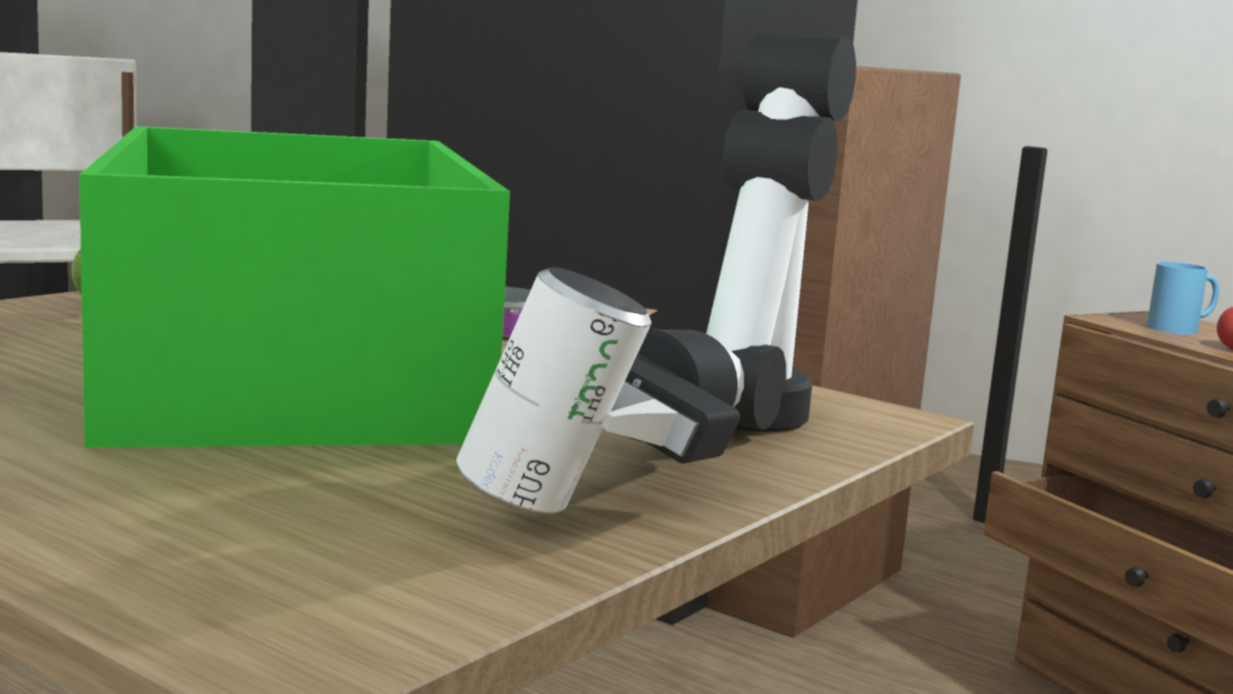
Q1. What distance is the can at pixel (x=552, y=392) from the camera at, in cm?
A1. 70

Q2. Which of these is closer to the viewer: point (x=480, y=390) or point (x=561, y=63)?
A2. point (x=480, y=390)

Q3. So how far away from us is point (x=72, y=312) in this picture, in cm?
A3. 121

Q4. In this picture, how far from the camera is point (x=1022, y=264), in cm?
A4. 281

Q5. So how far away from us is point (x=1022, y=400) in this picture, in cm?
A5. 340

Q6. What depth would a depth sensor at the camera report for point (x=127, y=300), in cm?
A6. 83

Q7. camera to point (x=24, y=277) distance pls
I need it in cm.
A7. 332

